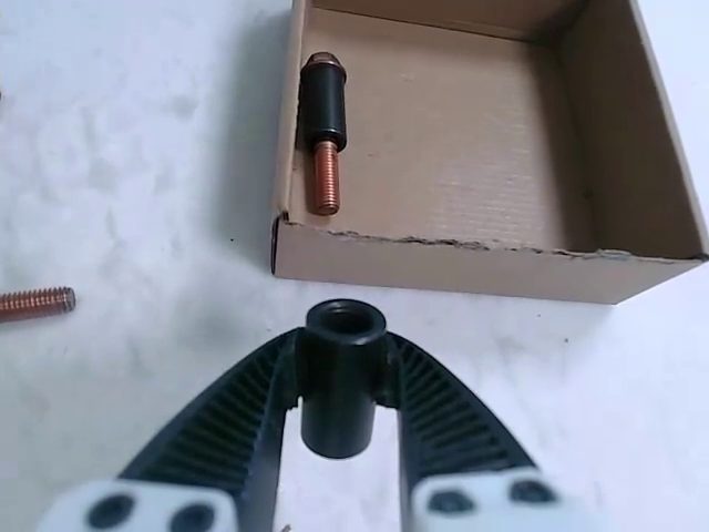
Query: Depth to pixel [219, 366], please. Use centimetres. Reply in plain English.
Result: It's about 18.1 cm away.
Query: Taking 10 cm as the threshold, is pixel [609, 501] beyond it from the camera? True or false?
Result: true
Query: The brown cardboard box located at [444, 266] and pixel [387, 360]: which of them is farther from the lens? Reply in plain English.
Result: The more distant is the brown cardboard box located at [444, 266].
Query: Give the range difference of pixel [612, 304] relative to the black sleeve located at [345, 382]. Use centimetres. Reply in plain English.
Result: Pixel [612, 304] is farther by 9.5 cm.
